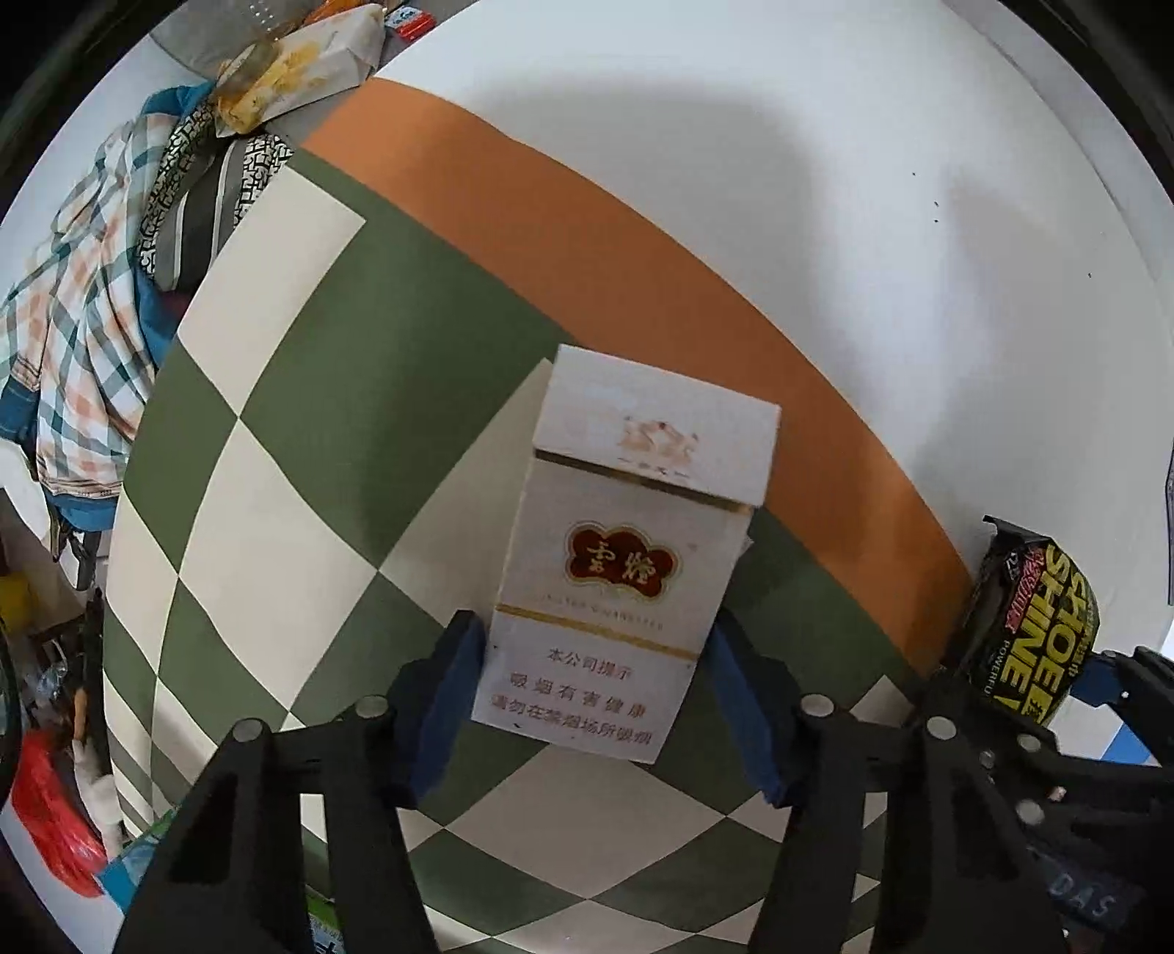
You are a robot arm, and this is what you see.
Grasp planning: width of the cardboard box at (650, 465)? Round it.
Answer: 5 cm
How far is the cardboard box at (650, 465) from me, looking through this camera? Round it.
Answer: 10 cm
